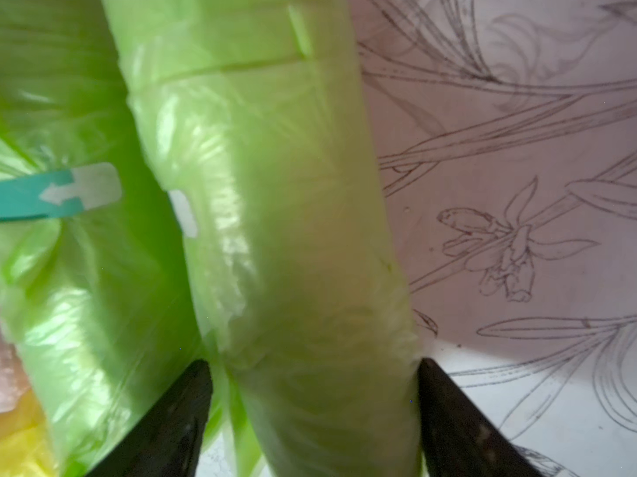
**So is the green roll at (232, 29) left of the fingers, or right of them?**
Left

